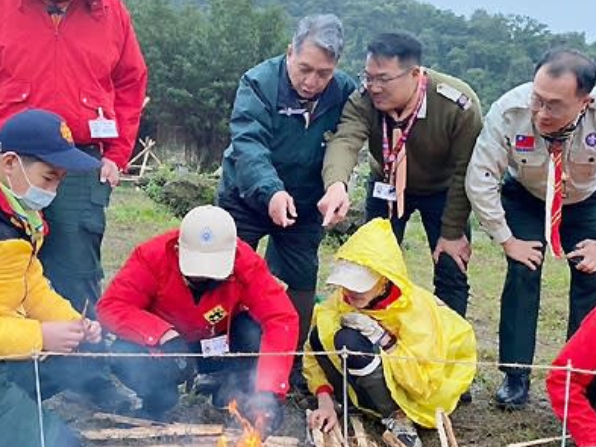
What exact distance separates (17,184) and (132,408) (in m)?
1.55

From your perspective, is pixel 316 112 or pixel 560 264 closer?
pixel 316 112

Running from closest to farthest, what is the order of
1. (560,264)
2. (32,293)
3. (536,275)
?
1. (32,293)
2. (536,275)
3. (560,264)

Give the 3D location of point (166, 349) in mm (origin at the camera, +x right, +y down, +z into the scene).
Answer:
(-654, 623, 4108)

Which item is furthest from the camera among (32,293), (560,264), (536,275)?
(560,264)

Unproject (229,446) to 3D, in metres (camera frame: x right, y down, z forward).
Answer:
(-0.31, 1.01, 3.78)

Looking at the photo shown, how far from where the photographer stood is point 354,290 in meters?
4.05

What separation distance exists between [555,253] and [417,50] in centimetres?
133

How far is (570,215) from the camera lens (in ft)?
15.6

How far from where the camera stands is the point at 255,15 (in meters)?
32.6

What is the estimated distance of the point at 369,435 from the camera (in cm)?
425

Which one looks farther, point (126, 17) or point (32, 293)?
point (126, 17)

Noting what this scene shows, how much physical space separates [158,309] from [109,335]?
0.95 feet

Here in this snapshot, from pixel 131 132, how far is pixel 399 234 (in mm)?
1750

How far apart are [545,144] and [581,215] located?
56 centimetres

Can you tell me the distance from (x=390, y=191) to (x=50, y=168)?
6.78ft

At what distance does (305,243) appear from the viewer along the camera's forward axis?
197 inches

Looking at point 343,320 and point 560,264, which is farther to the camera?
point 560,264

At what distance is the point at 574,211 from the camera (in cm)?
474

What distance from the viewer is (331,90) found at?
476cm

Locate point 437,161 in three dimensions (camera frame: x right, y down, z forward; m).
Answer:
(0.82, -0.37, 4.83)

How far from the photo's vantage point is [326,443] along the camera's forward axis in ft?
13.1

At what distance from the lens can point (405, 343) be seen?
414 cm
